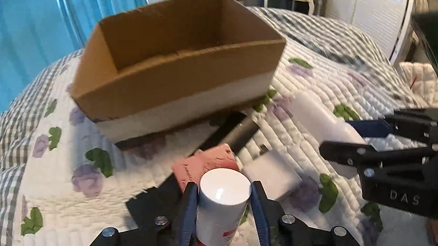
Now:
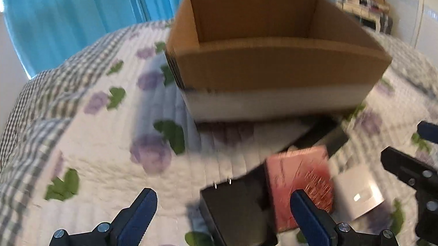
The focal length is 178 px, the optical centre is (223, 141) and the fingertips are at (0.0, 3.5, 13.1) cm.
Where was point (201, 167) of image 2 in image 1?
[128, 183]
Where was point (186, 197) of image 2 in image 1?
[121, 210]
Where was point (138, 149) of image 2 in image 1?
[77, 179]
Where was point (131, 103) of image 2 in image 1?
[67, 140]
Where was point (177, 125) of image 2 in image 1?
[104, 151]
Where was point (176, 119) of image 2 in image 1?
[103, 146]
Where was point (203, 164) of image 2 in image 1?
[129, 180]
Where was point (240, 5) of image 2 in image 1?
[147, 24]
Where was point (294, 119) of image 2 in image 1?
[203, 121]
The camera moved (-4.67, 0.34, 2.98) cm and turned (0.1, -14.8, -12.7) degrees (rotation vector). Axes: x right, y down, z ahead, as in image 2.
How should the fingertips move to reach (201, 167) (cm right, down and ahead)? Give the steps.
Match in image 1: (128, 183)
Lens distortion: too large to triangulate
Depth ≈ 17.4 cm
Right of the camera = (x - centre x) * depth / focal length = (201 - 223) * 17.4 / 178 = -2.2 cm
Down from the camera = (y - centre y) * depth / focal length = (167 - 141) * 17.4 / 178 = 2.5 cm
Offset = (right, down, depth) - fingertips = (-2.2, 2.5, 17.4) - (0.0, 3.5, 13.1) = (-2.2, -1.0, 4.3) cm
Is that point where the fingertips would close? no
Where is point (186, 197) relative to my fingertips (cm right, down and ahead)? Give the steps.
Match in image 1: (121, 210)
Lens distortion: too large to triangulate
Depth ≈ 15.5 cm
Right of the camera ≈ -3.4 cm
Down from the camera ≈ 5.1 cm
Offset = (right, down, depth) - fingertips = (-3.4, 5.1, 15.5) - (0.0, 3.5, 13.1) = (-3.4, 1.6, 2.4) cm
Is that point where the fingertips would close? no
